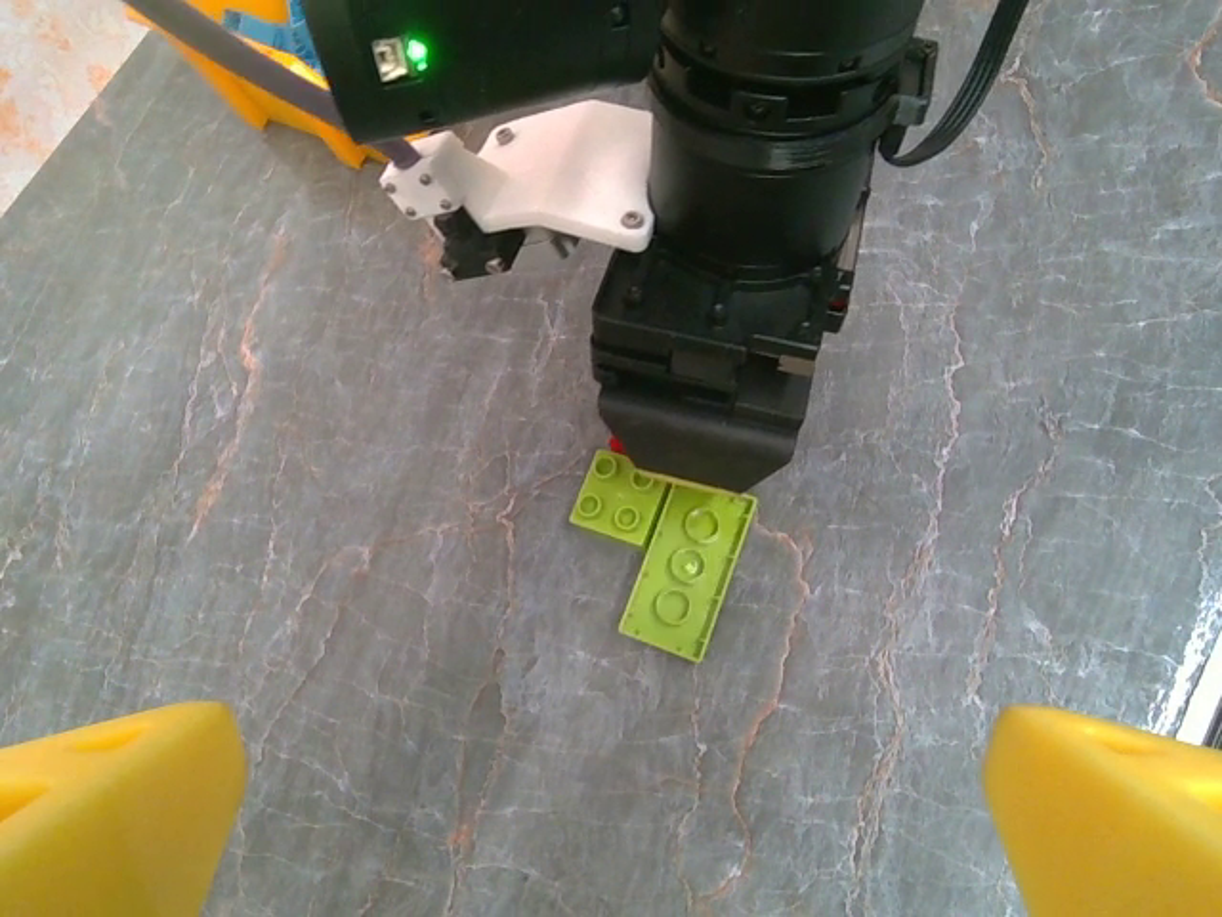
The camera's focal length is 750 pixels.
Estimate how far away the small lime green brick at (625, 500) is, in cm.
30.9
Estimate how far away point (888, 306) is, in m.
0.303
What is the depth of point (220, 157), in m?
0.464
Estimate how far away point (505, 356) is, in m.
0.349
